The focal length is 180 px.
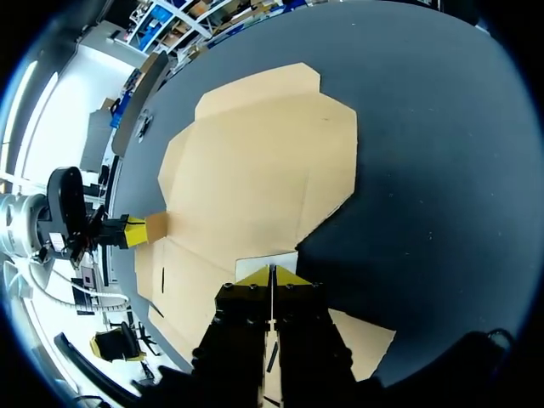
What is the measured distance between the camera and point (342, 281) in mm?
107

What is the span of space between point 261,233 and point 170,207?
0.520 ft

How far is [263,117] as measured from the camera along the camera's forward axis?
0.163m

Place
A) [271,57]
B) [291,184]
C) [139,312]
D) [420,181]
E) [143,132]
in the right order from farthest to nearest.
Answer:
[143,132] → [139,312] → [271,57] → [291,184] → [420,181]

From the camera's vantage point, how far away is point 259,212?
0.479 feet

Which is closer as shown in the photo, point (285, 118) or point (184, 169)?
point (285, 118)

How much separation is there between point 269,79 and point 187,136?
0.485 ft

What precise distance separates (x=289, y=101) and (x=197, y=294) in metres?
0.226

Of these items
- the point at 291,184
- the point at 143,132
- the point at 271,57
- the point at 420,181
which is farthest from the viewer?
the point at 143,132

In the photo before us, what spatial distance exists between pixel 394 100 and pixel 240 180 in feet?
0.511

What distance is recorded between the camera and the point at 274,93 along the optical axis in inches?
6.37

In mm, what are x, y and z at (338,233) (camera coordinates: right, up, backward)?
(44, -19, -115)

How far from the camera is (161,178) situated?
0.254m

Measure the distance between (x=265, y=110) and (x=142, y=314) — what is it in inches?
18.05

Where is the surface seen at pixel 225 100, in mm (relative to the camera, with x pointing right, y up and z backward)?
(-64, 137, -203)

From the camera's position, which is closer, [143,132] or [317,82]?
[317,82]

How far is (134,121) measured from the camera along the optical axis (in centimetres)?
123.8

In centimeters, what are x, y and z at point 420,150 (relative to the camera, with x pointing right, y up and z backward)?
(10.4, 3.8, -9.2)

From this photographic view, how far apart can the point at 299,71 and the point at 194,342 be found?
0.348 m

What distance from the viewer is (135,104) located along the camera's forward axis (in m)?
1.170

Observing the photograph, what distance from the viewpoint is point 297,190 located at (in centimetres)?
13.1

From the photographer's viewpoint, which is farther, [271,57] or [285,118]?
[271,57]

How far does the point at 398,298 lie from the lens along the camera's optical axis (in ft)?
0.280
